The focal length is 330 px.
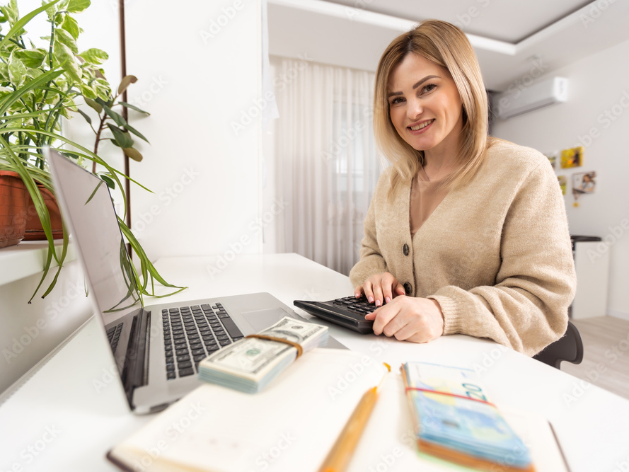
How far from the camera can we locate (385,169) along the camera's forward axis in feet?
4.07

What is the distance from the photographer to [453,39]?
870mm

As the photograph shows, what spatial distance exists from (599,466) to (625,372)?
7.66 ft

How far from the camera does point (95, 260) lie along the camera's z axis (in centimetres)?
38

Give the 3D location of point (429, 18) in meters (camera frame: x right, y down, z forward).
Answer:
(0.94, -1.78, 2.71)

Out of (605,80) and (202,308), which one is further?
(605,80)

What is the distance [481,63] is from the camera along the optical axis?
10.5ft

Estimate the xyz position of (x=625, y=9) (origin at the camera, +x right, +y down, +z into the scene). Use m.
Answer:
(2.19, -1.60, 2.35)

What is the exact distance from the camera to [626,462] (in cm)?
26

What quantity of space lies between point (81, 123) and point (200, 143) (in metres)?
0.43

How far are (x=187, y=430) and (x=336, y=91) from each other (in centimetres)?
344

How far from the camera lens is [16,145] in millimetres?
557

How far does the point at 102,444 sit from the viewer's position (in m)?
0.28

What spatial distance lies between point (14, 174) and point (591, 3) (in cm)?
349

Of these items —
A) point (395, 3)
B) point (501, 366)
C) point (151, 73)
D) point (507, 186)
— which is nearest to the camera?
point (501, 366)

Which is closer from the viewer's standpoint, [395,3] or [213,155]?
[213,155]

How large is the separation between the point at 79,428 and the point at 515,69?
4151 millimetres

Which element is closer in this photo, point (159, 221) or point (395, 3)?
point (159, 221)

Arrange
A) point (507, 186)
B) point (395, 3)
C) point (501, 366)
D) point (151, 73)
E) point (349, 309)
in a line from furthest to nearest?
point (395, 3)
point (151, 73)
point (507, 186)
point (349, 309)
point (501, 366)

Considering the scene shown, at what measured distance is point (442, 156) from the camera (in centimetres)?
102

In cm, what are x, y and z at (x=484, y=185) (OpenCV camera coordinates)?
(40, -12, 78)

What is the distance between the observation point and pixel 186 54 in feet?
4.59

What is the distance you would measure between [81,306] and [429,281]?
32.3 inches
